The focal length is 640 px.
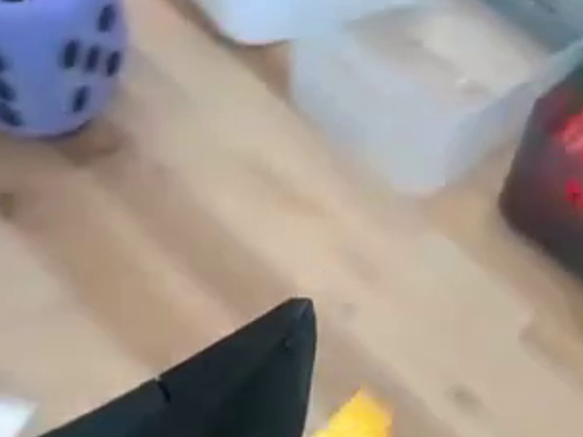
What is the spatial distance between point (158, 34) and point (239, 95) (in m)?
0.075

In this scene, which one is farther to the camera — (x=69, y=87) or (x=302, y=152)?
(x=302, y=152)

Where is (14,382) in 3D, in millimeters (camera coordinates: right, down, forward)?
(-115, 70, 302)

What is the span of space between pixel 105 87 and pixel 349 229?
0.160m

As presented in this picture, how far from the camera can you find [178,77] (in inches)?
16.91

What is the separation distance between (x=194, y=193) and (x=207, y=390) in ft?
0.996

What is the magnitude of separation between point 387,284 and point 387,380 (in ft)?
0.187

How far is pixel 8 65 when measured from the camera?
1.107ft

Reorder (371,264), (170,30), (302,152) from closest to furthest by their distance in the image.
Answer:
(371,264) → (302,152) → (170,30)

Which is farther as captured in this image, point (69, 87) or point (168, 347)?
point (69, 87)

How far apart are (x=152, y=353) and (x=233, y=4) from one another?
0.769 feet

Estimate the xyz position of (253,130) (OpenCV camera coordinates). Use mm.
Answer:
(-22, -54, 409)

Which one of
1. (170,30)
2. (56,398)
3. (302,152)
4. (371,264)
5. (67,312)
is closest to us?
(56,398)

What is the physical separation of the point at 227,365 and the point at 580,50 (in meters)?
0.369

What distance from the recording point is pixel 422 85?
0.454 meters

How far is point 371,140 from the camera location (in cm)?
38.0

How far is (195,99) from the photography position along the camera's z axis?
1.379 feet

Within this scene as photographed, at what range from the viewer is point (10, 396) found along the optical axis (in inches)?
11.73

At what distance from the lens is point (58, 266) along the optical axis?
33.8 cm

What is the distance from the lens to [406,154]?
36.3 centimetres

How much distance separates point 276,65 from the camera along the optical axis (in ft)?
1.470

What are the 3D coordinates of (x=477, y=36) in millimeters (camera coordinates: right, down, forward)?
(149, -147, 498)
